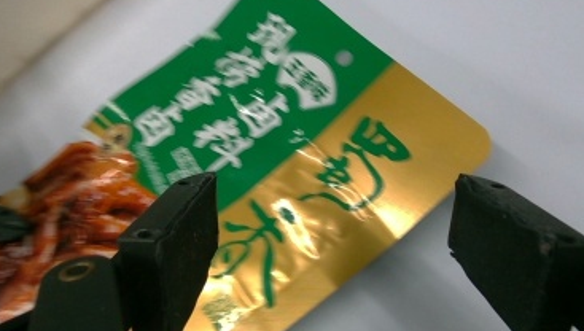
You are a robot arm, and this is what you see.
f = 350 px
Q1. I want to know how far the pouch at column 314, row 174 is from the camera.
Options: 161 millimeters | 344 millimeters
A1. 161 millimeters

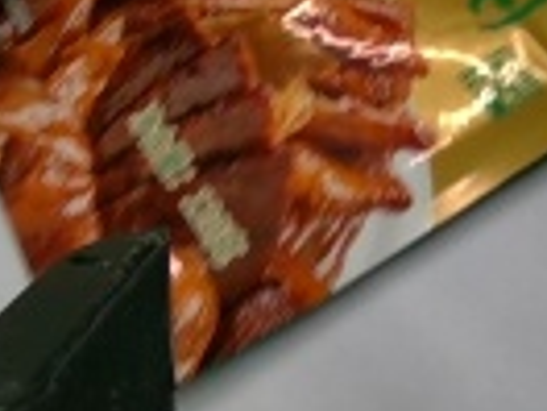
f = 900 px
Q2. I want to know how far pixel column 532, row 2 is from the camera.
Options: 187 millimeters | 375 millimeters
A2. 187 millimeters

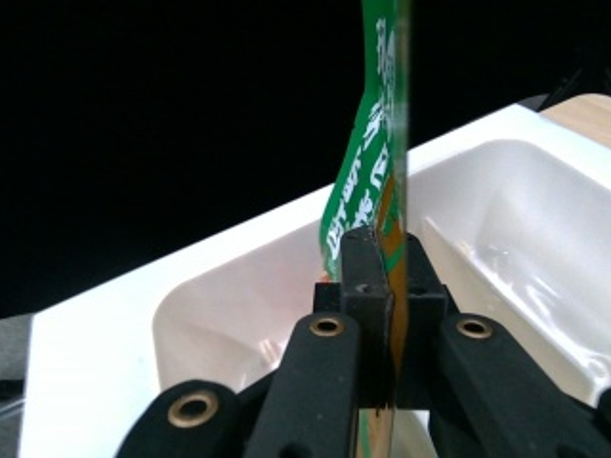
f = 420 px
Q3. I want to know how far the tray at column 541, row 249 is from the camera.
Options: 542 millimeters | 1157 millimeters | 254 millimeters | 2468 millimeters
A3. 254 millimeters

